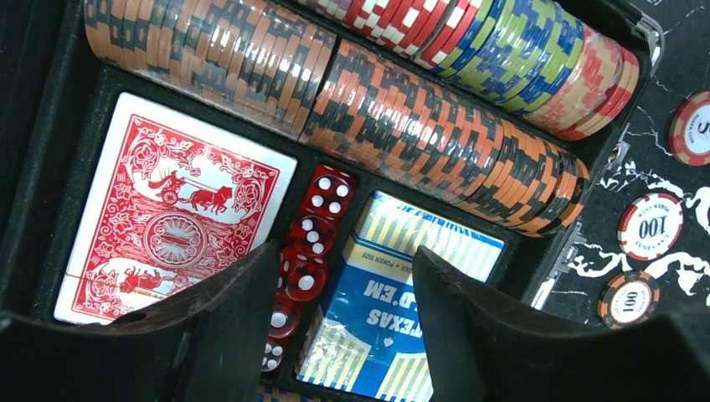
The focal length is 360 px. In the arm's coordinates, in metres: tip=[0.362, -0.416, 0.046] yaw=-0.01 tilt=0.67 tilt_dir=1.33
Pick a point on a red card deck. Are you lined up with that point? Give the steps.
Red card deck: at (180, 205)
Where the gripper would land if lowered straight down: (342, 247)
Offset right in the image ≈ -0.061 m
Offset up in the image ≈ 0.020 m
Image right, in the arm's axes = (cos(yaw), sin(yaw)) = (cos(-0.01), sin(-0.01)) = (1.000, -0.010)
Image up, in the arm's axes = (-sin(yaw), cos(yaw)) = (0.010, 1.000)
Move = offset right × image right + offset up × image up = -0.061 × (1.000, -0.010) + 0.020 × (0.010, 1.000) = (-0.061, 0.021) m
Goal = tip + move = (0.362, -0.416) + (-0.061, 0.021) = (0.301, -0.395) m
Distance to move = √((-0.061)² + 0.021²) = 0.065 m
Lined up (within 0.02 m)? 0.065 ≥ 0.02, so no
